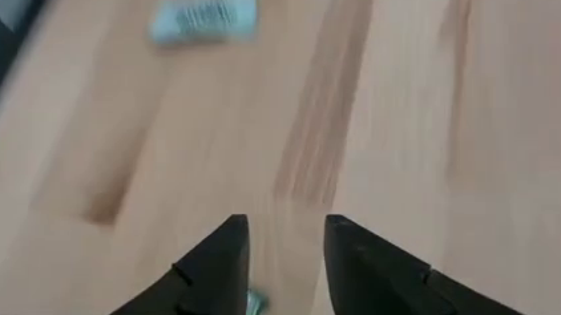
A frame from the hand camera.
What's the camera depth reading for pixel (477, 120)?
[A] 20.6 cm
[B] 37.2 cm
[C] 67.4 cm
A
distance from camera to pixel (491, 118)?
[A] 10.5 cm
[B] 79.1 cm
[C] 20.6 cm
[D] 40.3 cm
C
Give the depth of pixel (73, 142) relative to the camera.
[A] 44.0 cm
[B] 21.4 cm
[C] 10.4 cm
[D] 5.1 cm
B
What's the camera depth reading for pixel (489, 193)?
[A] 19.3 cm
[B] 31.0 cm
A
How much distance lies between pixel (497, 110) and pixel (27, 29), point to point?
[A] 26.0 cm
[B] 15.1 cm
A
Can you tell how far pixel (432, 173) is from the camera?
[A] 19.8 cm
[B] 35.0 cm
A
